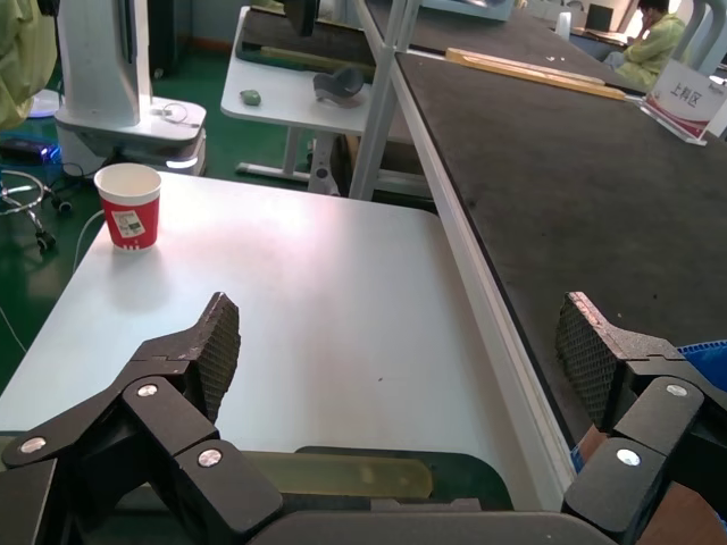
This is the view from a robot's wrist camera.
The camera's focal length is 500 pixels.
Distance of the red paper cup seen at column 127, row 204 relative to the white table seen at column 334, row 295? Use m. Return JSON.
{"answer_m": 0.310}

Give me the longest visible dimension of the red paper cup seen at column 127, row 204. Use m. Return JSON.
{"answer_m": 0.121}

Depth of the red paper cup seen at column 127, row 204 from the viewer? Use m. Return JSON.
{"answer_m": 0.659}

